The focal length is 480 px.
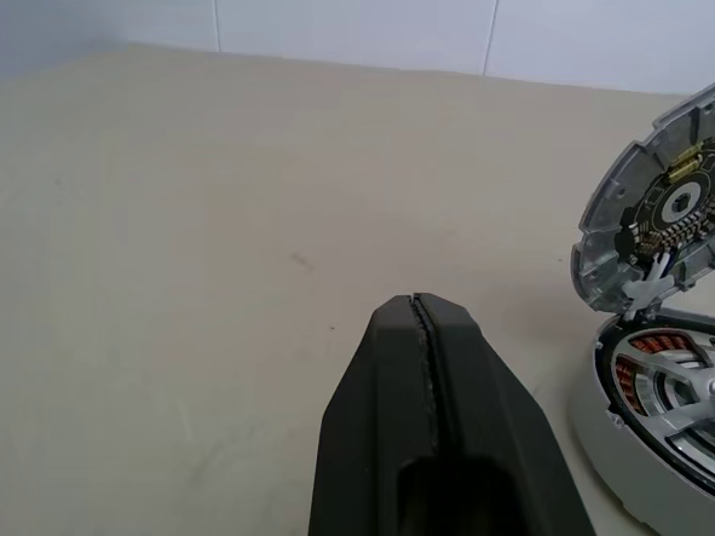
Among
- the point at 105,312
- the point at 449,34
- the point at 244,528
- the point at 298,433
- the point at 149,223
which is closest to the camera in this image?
the point at 244,528

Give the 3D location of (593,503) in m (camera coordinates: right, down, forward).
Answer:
(0.075, 0.075, 0.150)

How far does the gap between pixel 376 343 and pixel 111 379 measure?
146mm

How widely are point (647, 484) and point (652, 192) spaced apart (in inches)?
3.58

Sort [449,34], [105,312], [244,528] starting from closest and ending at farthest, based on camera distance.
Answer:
1. [244,528]
2. [105,312]
3. [449,34]

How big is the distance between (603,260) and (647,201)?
2.4cm

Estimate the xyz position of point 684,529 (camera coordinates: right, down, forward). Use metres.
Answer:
(0.091, 0.073, 0.131)

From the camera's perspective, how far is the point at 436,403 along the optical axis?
0.066 m

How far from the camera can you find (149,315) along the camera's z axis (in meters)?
0.212

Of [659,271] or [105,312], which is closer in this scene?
[659,271]

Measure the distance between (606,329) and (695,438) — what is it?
4.8 centimetres

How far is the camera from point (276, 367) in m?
0.191

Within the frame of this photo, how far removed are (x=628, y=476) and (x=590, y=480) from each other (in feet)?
0.057

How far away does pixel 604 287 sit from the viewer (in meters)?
0.171

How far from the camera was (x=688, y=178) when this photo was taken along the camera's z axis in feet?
0.515

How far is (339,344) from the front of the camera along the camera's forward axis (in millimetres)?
204

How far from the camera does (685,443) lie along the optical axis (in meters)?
0.145

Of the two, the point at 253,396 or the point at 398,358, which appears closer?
the point at 398,358

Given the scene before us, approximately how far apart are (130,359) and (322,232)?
0.127 meters

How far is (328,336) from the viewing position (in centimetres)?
20.7

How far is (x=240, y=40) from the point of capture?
0.706 metres

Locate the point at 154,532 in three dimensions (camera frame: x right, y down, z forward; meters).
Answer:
(-0.058, 0.075, 0.135)

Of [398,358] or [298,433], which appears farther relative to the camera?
[298,433]
